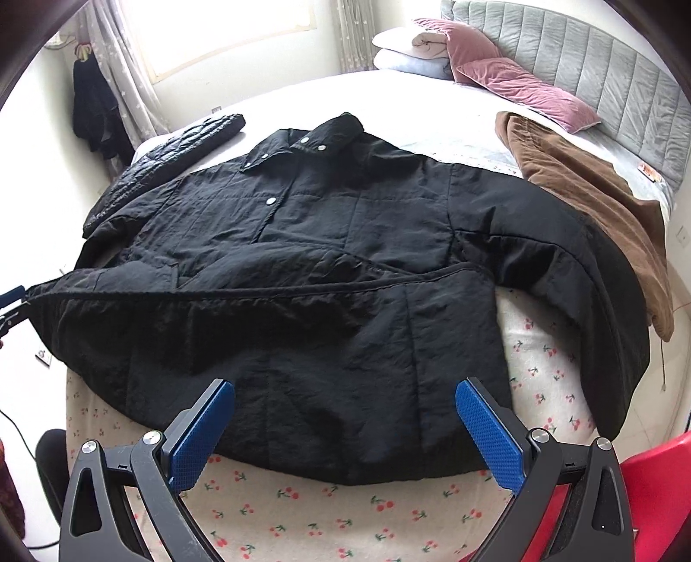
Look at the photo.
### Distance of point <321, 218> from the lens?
Approximately 13.3 inches

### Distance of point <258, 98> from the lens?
Approximately 37.2 inches

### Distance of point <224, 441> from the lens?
Approximately 6.3 inches

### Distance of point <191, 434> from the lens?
Approximately 2.7 inches

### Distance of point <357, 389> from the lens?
Approximately 6.7 inches

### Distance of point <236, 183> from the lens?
Approximately 16.5 inches

